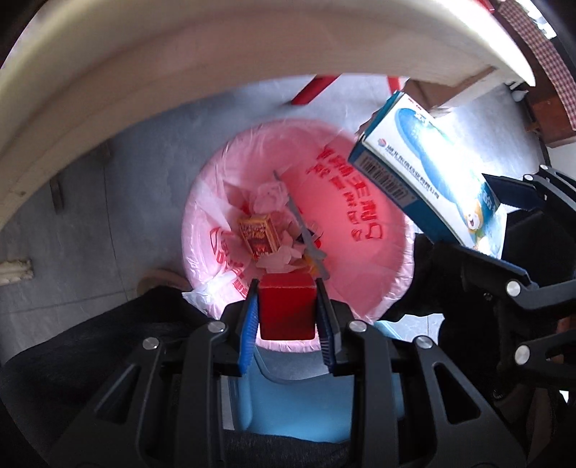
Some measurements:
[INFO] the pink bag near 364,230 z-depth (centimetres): 31.3
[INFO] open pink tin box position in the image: Not found.
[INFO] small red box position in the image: 287,310
